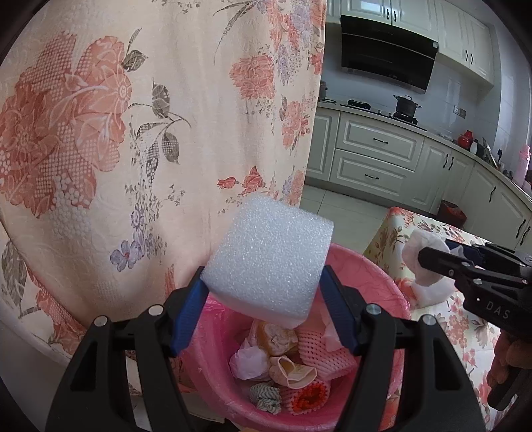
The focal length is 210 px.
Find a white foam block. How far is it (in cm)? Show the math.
Location: (271, 263)
Opposite edges: (220, 241), (319, 279)
Size in pixels = √((319 − 220)² + (279 − 241)²) = 106 px
Physical size ≈ 6.0 cm
Depth = focal length × physical size / size in pixels = 210 × 6.0 / 106 = 11.9 cm
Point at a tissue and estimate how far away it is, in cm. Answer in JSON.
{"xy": [412, 252], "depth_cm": 14.4}
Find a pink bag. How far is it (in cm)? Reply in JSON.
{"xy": [376, 282], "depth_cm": 23.0}
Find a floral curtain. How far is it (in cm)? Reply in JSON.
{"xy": [133, 132], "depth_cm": 10.7}
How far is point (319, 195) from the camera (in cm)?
175.1
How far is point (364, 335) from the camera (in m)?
0.06
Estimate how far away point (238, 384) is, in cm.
24.8
